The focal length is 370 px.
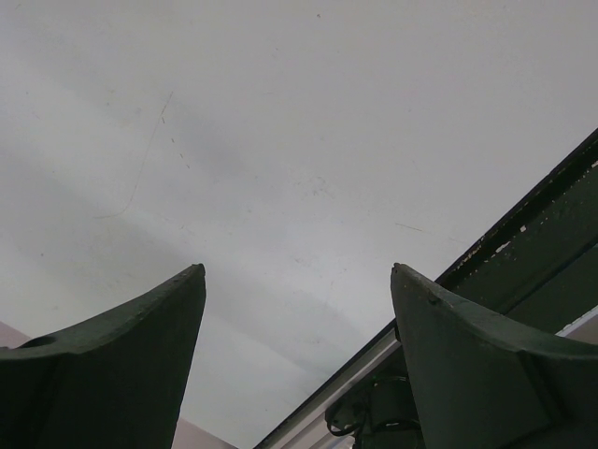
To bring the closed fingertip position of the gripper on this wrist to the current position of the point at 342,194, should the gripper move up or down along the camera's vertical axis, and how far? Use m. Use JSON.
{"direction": "up", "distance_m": 0.049}

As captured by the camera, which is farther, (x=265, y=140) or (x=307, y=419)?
(x=307, y=419)

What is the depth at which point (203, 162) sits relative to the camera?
13.66 inches

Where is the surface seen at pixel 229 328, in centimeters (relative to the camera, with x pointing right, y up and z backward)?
(-8.7, -12.1, -43.5)

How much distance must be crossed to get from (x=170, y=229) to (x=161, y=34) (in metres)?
0.184

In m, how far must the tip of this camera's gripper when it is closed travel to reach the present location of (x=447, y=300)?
0.064

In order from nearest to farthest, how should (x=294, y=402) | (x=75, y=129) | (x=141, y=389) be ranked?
(x=141, y=389), (x=75, y=129), (x=294, y=402)

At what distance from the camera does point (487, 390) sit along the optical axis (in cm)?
7.2

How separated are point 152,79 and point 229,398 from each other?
401 millimetres

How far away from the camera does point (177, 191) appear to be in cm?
36.3

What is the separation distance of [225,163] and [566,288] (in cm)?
35.2

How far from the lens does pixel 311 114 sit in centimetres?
31.6

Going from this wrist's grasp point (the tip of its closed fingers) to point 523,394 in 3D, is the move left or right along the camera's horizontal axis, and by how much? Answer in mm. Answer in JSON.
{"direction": "right", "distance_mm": 39}

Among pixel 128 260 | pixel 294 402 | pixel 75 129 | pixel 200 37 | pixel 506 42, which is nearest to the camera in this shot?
pixel 506 42

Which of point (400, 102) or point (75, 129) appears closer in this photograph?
point (400, 102)

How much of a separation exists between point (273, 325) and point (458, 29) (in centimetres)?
34.0

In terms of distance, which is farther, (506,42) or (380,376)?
(380,376)

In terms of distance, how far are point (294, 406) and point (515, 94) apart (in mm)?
432

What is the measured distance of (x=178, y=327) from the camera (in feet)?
0.382

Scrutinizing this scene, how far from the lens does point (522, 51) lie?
27.8 centimetres

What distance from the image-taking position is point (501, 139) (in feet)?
1.007

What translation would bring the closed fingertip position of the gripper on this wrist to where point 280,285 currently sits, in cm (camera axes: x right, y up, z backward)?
(-2.2, -4.6, -24.9)

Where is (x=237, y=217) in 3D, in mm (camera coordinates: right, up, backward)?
(-65, 10, -368)

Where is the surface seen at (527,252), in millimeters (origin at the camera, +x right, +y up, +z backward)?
(214, -23, -344)

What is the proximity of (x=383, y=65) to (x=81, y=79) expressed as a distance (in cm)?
26.6

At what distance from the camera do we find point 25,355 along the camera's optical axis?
5.9 centimetres

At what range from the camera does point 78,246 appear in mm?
407
